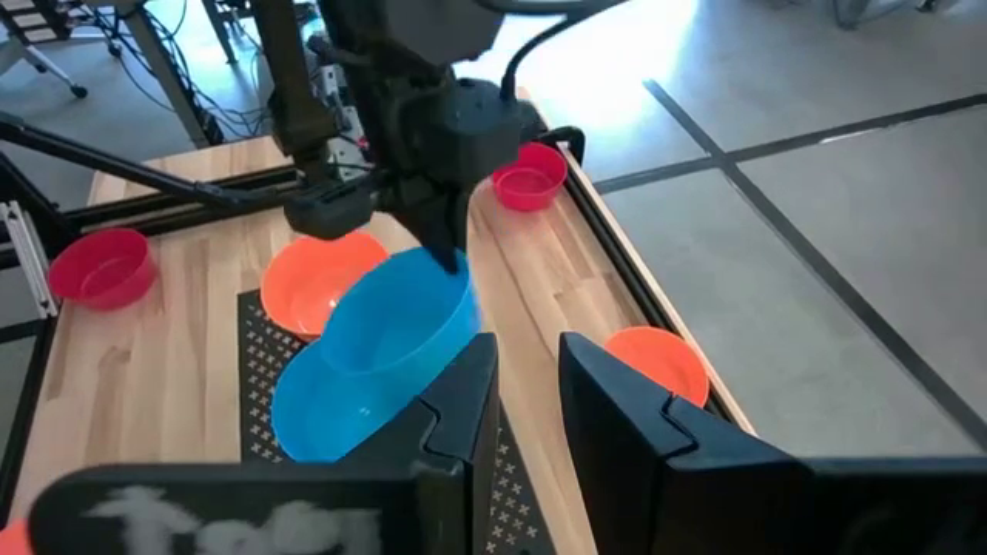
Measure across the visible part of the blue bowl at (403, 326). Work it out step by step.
Physical size: about 19.8 cm
Opposite edges: (282, 444), (465, 261)
Size in pixels = sqrt((465 - 282)^2 + (444 - 261)^2) = 259 px
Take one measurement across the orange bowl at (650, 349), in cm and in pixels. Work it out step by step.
Physical size: about 10.7 cm
Opposite edges: (622, 331), (708, 385)
Size in pixels = sqrt((708 - 622)^2 + (385 - 331)^2) = 102 px
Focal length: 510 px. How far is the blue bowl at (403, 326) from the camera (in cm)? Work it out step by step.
Depth = focal length * physical size / size in pixels = 510 * 19.8 / 259 = 39.0 cm
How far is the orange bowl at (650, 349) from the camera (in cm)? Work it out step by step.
Depth = focal length * physical size / size in pixels = 510 * 10.7 / 102 = 53.5 cm
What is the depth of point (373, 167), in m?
0.329
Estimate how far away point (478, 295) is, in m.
0.668
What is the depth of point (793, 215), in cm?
190.5
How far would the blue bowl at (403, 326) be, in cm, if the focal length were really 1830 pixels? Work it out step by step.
Depth = focal length * physical size / size in pixels = 1830 * 19.8 / 259 = 139.9 cm
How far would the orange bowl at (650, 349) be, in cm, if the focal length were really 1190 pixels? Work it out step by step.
Depth = focal length * physical size / size in pixels = 1190 * 10.7 / 102 = 124.8 cm
